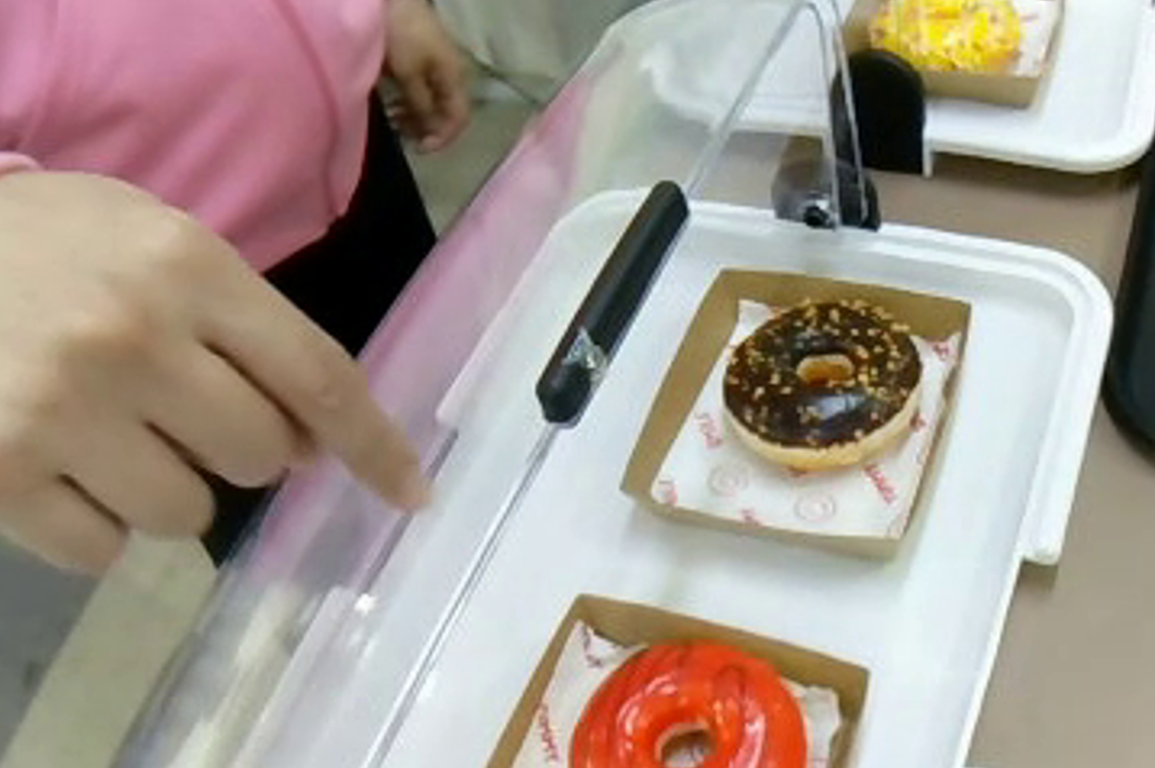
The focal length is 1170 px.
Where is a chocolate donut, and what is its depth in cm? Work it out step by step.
Position in the image: (827, 382)
Endpoints: (724, 385), (921, 385)
Size in pixels = 921 - 724 = 197 px
Real size ≈ 9.2 cm
Distance from the camera = focal length * real size / size in pixels = 1170 * 9.2 / 197 = 54.6 cm
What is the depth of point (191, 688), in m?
0.320
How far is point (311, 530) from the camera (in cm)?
34.0
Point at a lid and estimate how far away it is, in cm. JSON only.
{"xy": [253, 756], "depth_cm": 30.6}
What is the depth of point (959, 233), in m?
0.628
